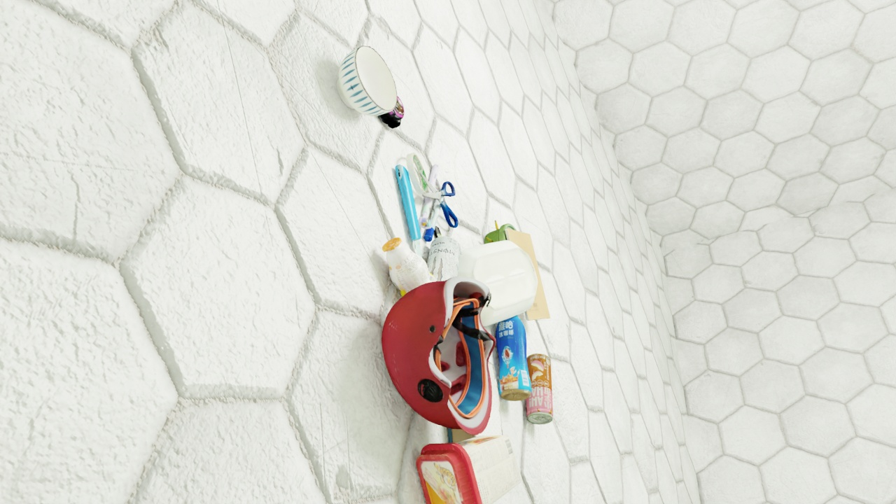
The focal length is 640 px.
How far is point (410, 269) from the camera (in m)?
1.017
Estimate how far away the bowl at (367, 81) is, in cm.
109.2
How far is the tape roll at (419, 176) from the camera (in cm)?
121.5
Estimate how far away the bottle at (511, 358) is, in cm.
133.2
